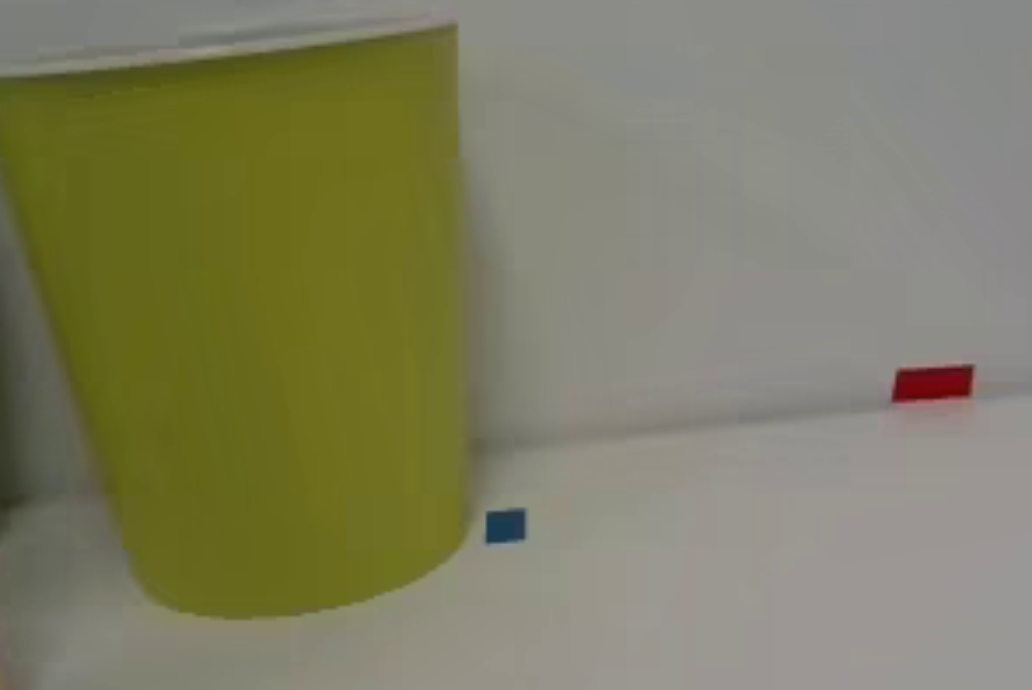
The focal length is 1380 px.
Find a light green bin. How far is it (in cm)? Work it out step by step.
Location: (257, 320)
Endpoints: (212, 45), (281, 612)
Apparent span = √((281 − 212)² + (612 − 45)²) = 571 px
Physical span ≈ 23.1 cm
Distance = focal length × physical span / apparent span = 1380 × 23.1 / 571 = 55.8 cm
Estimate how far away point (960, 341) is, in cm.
74.7
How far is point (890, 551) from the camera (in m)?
0.590
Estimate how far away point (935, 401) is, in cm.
76.0
